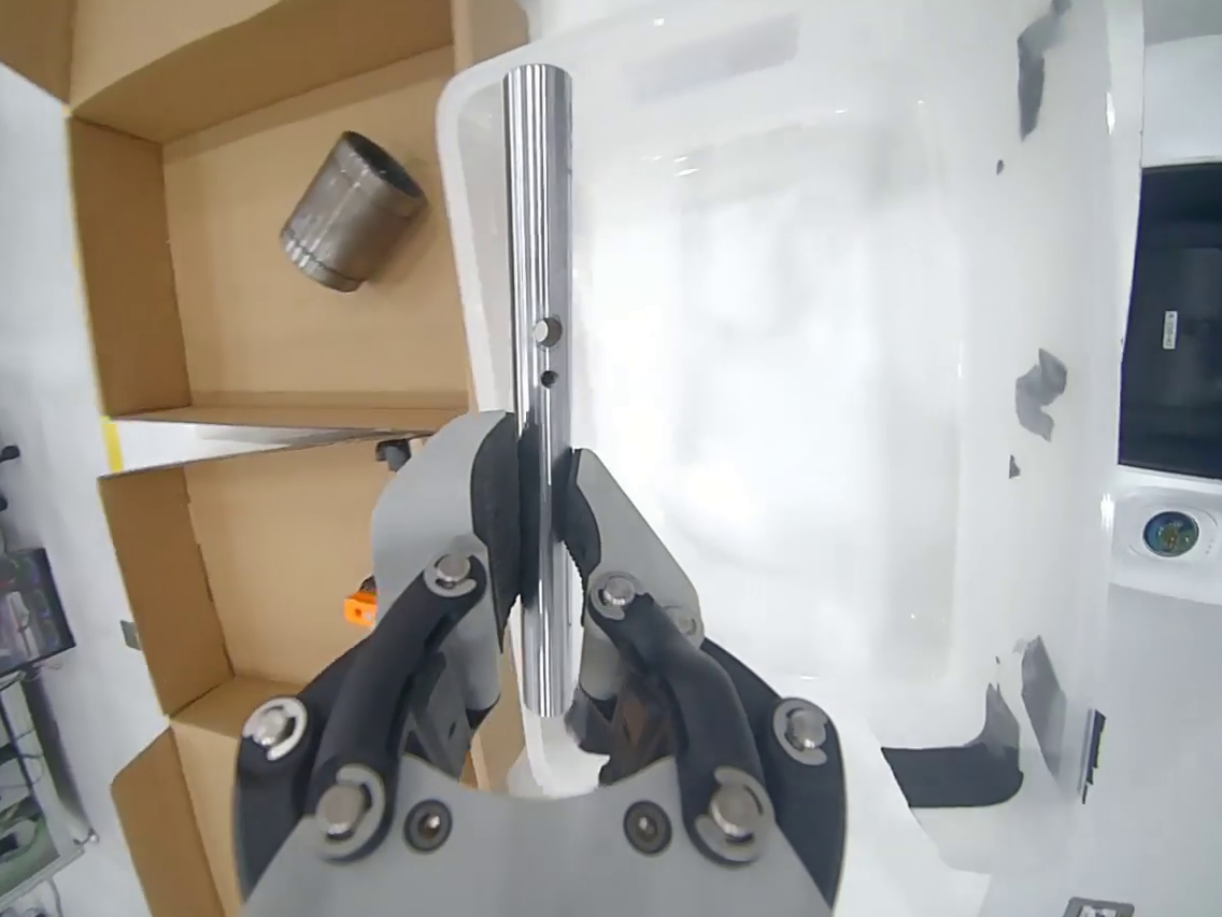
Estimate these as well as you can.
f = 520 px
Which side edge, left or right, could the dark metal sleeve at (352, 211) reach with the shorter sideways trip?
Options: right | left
left
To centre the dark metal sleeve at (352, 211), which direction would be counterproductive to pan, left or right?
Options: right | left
right
